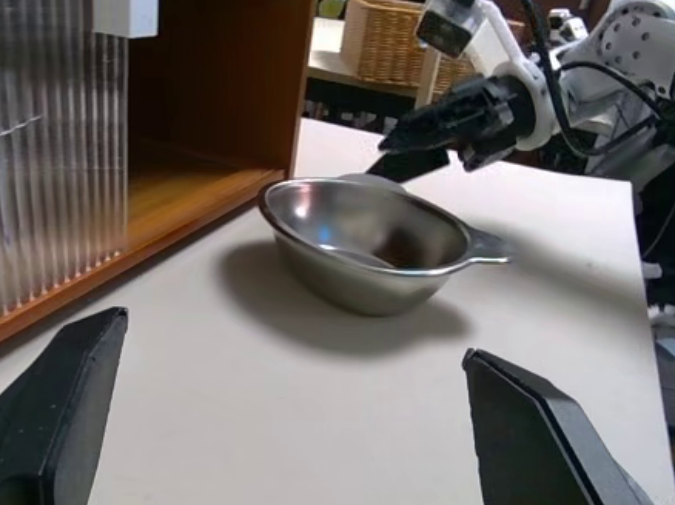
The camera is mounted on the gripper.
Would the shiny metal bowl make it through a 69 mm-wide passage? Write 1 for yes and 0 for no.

0

